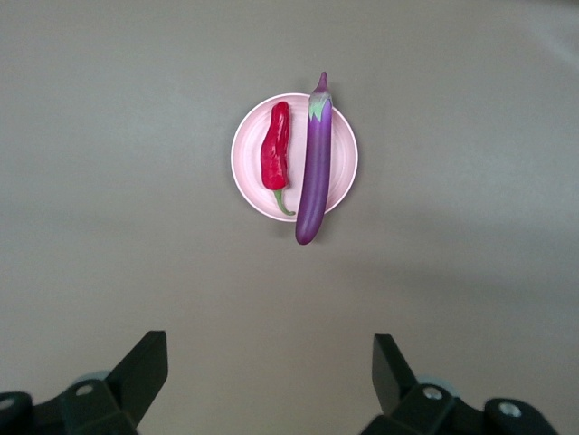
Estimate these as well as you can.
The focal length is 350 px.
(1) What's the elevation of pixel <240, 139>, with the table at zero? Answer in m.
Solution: Its height is 0.019m.
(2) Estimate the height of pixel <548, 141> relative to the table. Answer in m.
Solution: Its height is 0.000m.
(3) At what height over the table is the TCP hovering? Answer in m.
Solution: The tips are 0.428m up.
